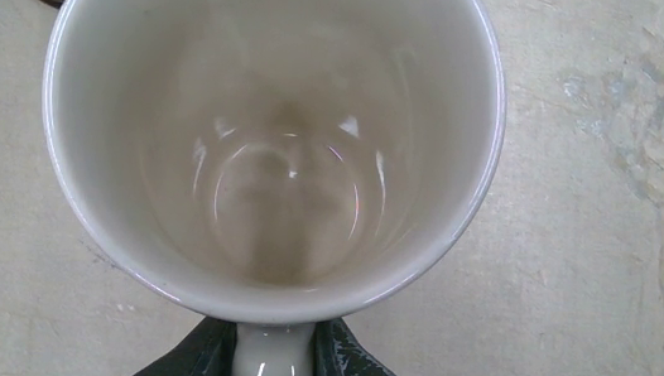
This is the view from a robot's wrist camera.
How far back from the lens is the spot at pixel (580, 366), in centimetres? Somewhere near 25.4cm.
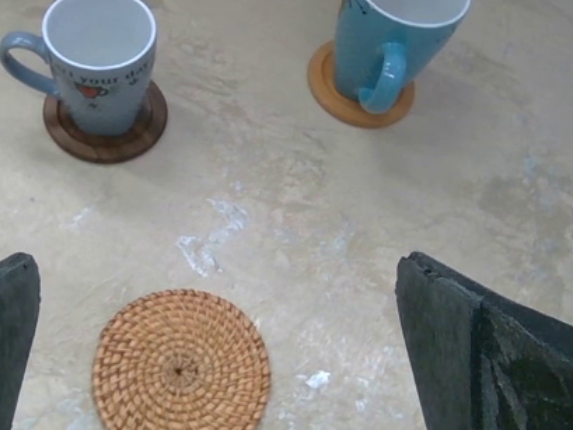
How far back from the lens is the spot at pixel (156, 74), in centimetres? Somewhere near 46.7cm.
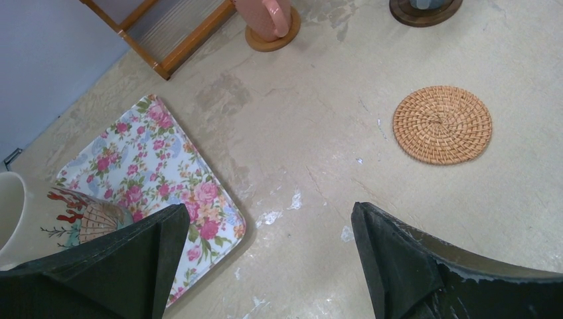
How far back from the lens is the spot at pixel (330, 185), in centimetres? Somewhere near 33.1cm.
